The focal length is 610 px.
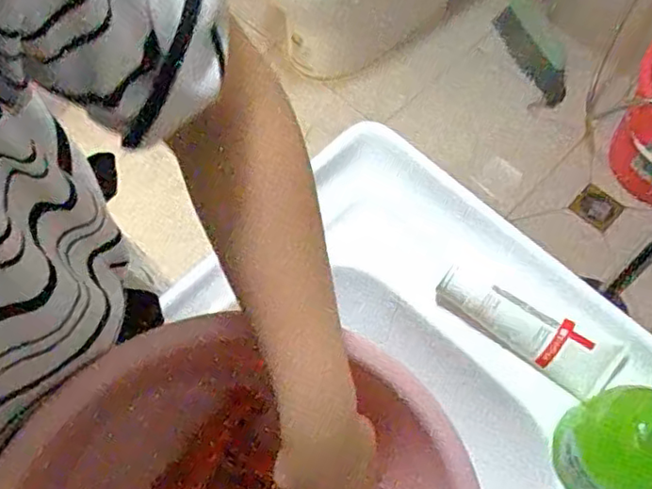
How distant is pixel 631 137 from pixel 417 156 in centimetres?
134.7

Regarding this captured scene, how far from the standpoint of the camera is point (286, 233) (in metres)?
0.34

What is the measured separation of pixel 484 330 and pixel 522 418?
0.273 ft

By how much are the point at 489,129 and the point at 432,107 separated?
23.7 centimetres

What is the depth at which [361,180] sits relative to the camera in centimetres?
61.5

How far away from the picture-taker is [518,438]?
0.55 m

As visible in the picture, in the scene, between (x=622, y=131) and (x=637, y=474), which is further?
(x=622, y=131)

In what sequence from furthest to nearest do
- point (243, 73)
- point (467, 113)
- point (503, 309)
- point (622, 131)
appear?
point (467, 113)
point (622, 131)
point (503, 309)
point (243, 73)

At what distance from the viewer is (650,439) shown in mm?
441

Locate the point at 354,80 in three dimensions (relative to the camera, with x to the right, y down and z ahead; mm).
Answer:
(87, -498, 1852)

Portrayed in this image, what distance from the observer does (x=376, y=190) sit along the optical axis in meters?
0.61

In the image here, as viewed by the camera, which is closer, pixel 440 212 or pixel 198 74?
pixel 198 74

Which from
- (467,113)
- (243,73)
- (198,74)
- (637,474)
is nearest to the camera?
(198,74)

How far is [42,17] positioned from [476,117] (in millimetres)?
1907

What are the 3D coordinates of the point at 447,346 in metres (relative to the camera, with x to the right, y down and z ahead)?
(0.114, 0.095, 0.579)

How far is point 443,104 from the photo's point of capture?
80.78 inches

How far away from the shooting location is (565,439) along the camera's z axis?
1.631 ft

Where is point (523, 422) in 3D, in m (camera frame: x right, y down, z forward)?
(0.176, 0.158, 0.552)

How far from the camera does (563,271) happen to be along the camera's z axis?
0.58m

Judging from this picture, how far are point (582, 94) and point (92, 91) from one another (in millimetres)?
1822

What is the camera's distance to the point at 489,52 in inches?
73.14

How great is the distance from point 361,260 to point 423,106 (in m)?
1.66

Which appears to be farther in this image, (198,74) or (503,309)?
(503,309)
